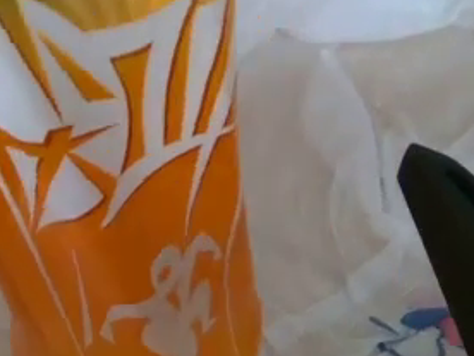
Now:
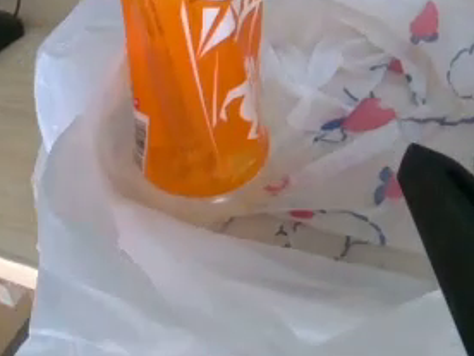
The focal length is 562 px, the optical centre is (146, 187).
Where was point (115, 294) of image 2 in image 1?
out of view
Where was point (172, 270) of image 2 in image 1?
out of view
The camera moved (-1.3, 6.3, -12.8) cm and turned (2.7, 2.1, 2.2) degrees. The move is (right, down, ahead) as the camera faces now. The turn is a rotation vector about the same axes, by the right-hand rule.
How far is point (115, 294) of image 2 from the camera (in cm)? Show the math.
Same point in image 1: out of view, so can't triangulate
Depth ≈ 20.1 cm
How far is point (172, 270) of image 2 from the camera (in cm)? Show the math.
Same point in image 1: out of view, so can't triangulate
Depth ≈ 22.7 cm
